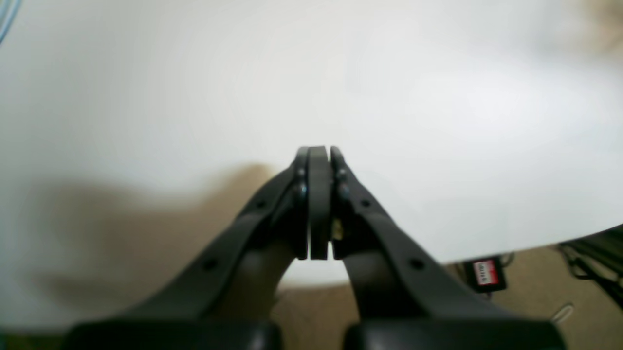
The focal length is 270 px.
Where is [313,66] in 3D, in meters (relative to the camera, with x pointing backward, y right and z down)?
(-0.147, -0.002, -0.062)

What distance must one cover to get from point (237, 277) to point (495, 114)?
145 mm

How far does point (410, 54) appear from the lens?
13.8 cm

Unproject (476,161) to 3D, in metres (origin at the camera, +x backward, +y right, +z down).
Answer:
(-0.140, 0.085, -0.009)

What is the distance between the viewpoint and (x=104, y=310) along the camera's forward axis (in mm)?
196

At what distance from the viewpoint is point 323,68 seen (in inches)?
5.75

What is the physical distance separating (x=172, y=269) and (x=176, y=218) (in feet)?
0.120

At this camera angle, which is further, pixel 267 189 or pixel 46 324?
pixel 46 324

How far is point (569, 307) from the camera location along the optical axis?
848mm

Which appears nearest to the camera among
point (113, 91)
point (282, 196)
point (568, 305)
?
point (282, 196)

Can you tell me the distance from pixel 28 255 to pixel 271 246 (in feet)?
0.795

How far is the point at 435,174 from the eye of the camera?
0.144 metres

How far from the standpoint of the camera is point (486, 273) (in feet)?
2.566

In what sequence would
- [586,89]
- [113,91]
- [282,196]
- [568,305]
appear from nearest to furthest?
[282,196] < [586,89] < [113,91] < [568,305]

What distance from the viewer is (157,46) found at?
0.525ft

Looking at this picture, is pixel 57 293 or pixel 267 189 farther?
pixel 57 293

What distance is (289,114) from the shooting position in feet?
0.501

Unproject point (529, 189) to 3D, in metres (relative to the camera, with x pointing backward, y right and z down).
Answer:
(-0.138, 0.112, 0.006)

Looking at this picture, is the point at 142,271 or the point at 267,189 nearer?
the point at 267,189

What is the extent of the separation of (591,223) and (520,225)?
3.5 cm

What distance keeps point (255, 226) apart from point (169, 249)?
137 millimetres

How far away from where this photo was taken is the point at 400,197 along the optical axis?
14.9 cm
